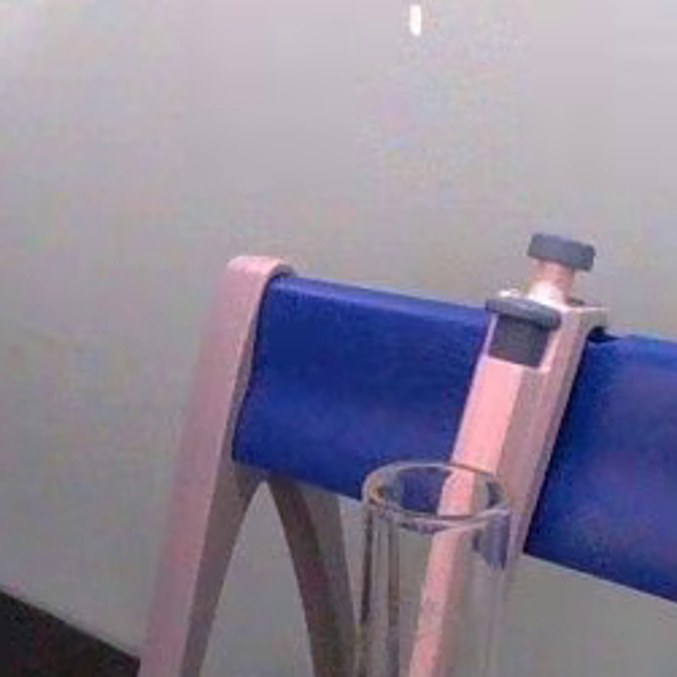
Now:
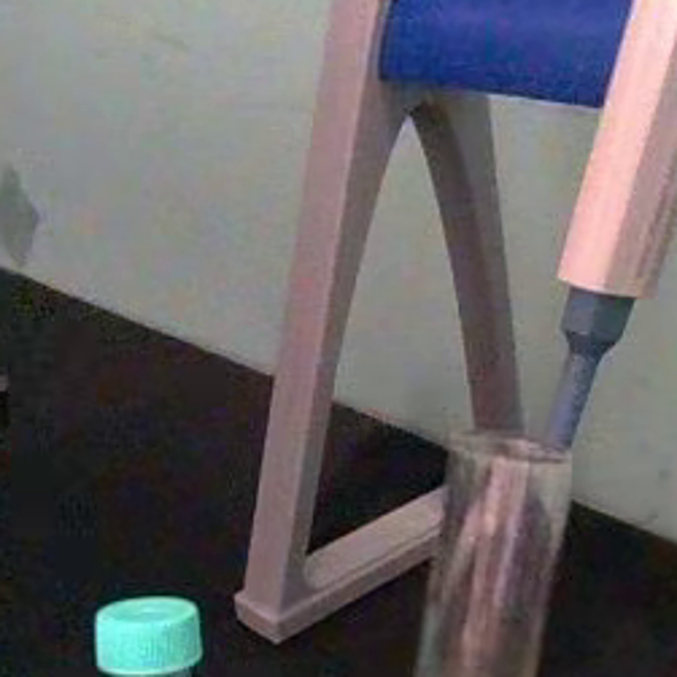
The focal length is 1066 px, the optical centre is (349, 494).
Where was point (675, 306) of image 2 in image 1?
[508, 631]
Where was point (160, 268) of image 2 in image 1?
[22, 539]
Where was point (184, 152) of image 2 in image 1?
[51, 437]
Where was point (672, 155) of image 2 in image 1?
hidden
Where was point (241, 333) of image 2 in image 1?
[101, 609]
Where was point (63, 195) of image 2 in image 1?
out of view
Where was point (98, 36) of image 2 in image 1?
out of view
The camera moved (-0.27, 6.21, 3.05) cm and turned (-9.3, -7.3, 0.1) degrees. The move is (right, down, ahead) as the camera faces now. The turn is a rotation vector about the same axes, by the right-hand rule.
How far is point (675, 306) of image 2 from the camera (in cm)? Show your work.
Same point in image 1: (508, 631)
Lens distortion: small
With the camera's turn undone = (508, 631) rotated by (9.3, 7.3, -0.1) degrees = (649, 458)
Disparity in y = 458 - 306 = 152 px
Pixels from centre = 458 - 494 = -36 px
Depth = (focal length · move down - pixels from centre · move ahead) / disparity = (1066 · 6.21 - (-36) · 3.05) / 152 = (6619.86 - (-109.8)) / 152 = 6729.66 / 152 = 44.3 cm
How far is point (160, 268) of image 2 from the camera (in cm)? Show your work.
Same point in image 1: (22, 539)
Lens distortion: small
With the camera's turn undone = (22, 539) rotated by (9.3, 7.3, -0.1) degrees = (164, 367)
Disparity in y = 367 - 268 = 99 px
Pixels from centre = 367 - 494 = -127 px
Depth = (focal length · move down - pixels from centre · move ahead) / disparity = (1066 · 6.21 - (-127) · 3.05) / 99 = (6619.86 - (-387.35)) / 99 = 7007.21 / 99 = 70.8 cm
